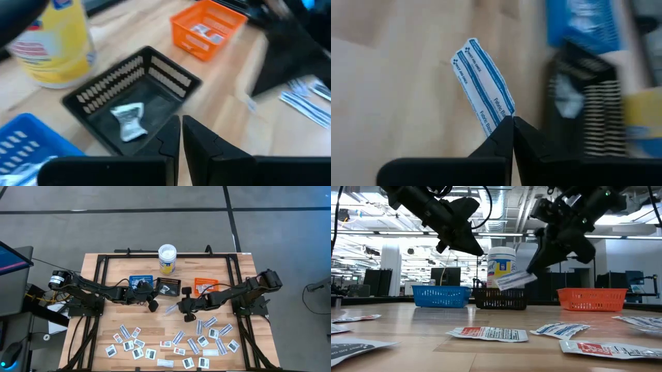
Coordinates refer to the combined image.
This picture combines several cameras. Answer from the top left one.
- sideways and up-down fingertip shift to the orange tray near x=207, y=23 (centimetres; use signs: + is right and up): 9.7, 8.2
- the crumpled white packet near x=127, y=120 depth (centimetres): 24.8
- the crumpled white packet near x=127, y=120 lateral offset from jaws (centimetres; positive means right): -6.9
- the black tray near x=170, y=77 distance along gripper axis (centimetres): 17.6
